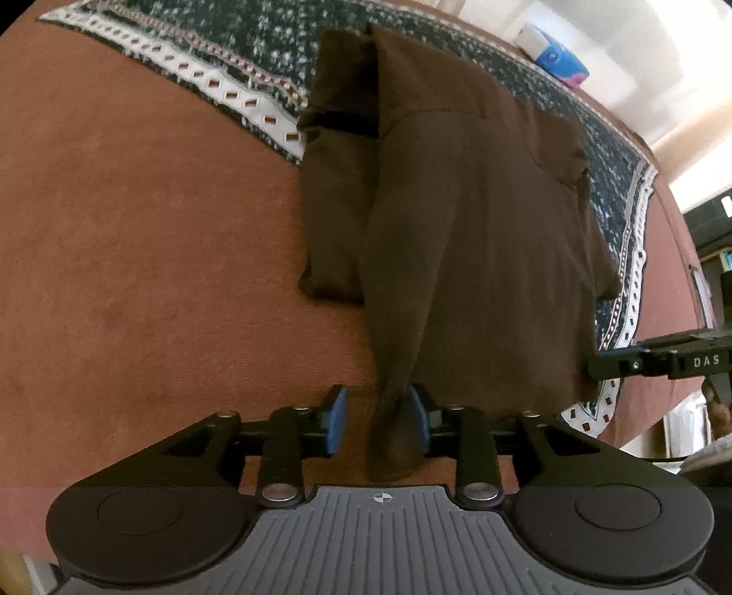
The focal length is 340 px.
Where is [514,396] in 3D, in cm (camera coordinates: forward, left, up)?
(16.8, -7.2, -4.8)

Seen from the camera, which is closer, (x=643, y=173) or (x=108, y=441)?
(x=108, y=441)

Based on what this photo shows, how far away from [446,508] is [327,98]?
21.5 cm

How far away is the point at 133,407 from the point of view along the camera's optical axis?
118 mm

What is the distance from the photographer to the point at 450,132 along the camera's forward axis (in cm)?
17.3

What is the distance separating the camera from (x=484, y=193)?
7.19 inches

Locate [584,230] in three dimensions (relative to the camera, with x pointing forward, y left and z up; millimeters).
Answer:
(252, -177, 66)

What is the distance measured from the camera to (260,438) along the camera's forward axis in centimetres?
8.5

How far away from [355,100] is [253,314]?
14.5cm

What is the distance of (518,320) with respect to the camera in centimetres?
18.1

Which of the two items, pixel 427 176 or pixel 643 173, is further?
pixel 643 173

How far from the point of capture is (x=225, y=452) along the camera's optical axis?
7.1cm

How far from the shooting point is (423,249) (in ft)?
0.521

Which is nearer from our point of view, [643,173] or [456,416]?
[456,416]

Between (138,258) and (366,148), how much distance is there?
144 millimetres

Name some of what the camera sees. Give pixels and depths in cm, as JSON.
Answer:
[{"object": "brown garment", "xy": [458, 220], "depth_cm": 17.3}, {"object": "bed", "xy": [137, 256], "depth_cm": 13.7}]

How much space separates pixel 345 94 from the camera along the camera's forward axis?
0.184 meters

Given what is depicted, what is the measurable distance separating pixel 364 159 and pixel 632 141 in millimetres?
787
